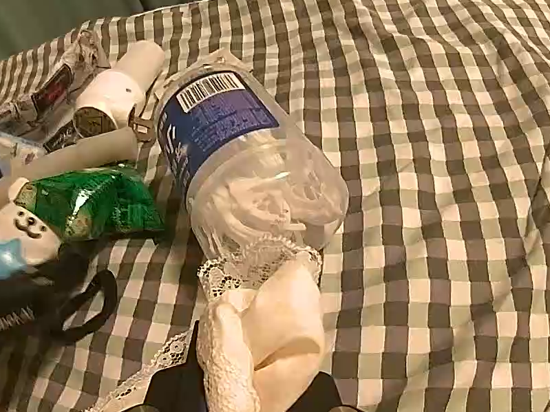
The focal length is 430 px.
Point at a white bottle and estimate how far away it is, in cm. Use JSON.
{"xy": [250, 177], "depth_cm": 15.7}
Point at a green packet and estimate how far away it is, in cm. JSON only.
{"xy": [94, 202], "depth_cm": 20.0}
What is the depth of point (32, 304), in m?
0.156
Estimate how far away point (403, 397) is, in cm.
13.2
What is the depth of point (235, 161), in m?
0.158
